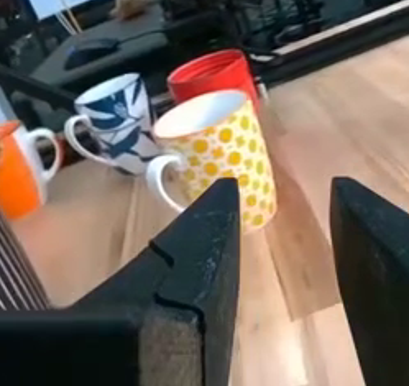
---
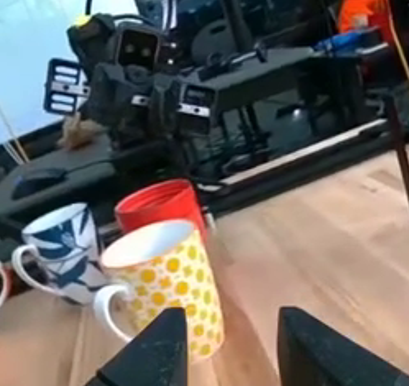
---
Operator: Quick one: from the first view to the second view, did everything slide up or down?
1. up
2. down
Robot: 2
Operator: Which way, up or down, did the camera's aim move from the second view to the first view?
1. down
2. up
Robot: 1
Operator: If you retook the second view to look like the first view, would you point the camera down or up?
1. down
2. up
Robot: 1
